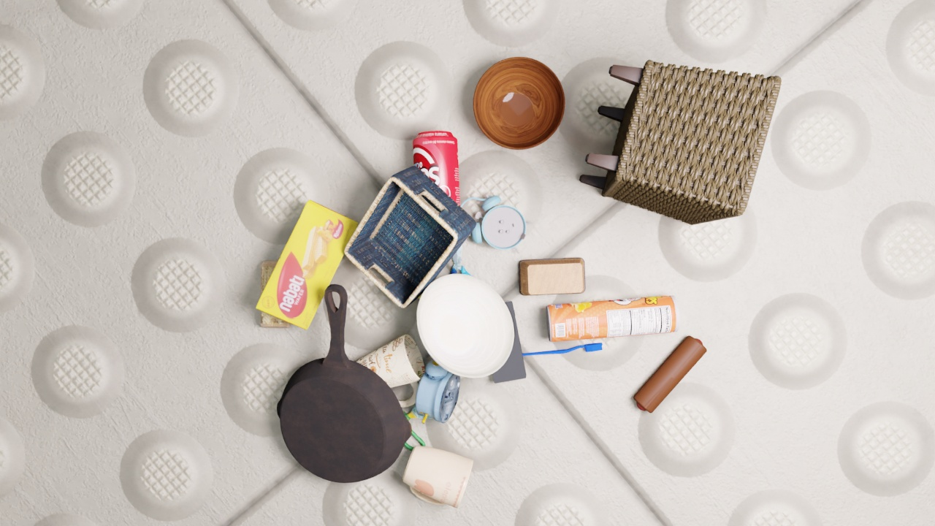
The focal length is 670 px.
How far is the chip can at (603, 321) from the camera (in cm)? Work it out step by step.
Edges: (547, 323), (675, 313)
True size across the line of sight ~ 21.4 cm
Size in the image = sqrt((675 - 547)**2 + (323 - 313)**2) = 128 px
Distance from the camera = focal length * true size / size in the image = 670 * 21.4 / 128 = 112.0 cm
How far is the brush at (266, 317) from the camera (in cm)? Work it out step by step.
Edges: (275, 261), (274, 327)
True size across the line of sight ~ 11.4 cm
Size in the image = sqrt((275 - 274)**2 + (327 - 261)**2) = 66 px
Distance from the camera = focal length * true size / size in the image = 670 * 11.4 / 66 = 115.7 cm
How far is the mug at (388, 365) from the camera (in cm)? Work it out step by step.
Edges: (365, 355), (413, 404)
True size across the line of sight ~ 11.8 cm
Size in the image = sqrt((413 - 365)**2 + (404 - 355)**2) = 69 px
Distance from the camera = focal length * true size / size in the image = 670 * 11.8 / 69 = 114.6 cm
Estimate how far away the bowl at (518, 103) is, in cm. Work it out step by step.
Edges: (473, 103), (565, 103)
True size across the line of sight ~ 15.2 cm
Size in the image = 565 - 473 = 92 px
Distance from the camera = focal length * true size / size in the image = 670 * 15.2 / 92 = 110.7 cm
